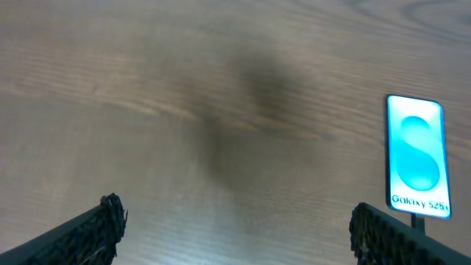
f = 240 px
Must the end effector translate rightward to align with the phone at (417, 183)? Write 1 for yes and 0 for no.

1

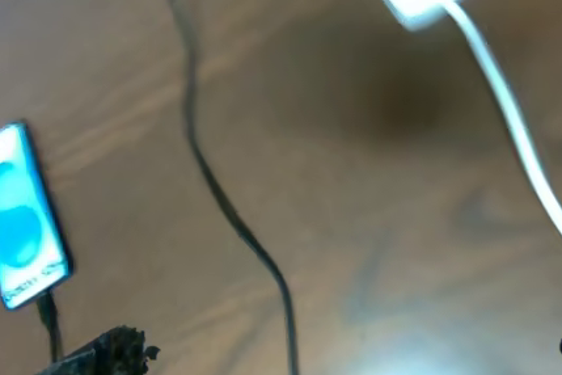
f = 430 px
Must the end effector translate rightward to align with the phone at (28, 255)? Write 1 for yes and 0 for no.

0

